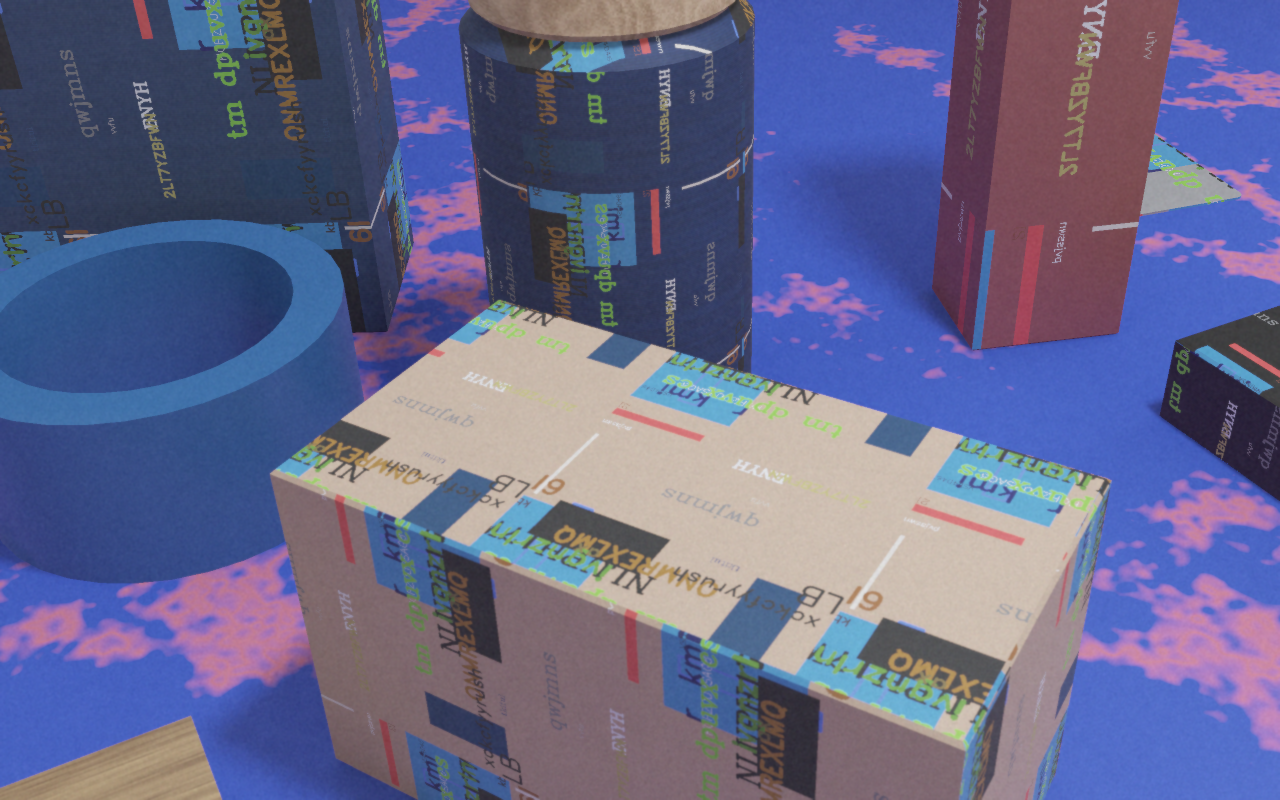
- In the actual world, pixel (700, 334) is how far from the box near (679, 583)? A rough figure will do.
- Approximately 14 cm.
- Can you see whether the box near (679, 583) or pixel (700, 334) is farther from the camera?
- Pixel (700, 334).
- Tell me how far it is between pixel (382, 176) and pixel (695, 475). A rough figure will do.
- Approximately 23 cm.
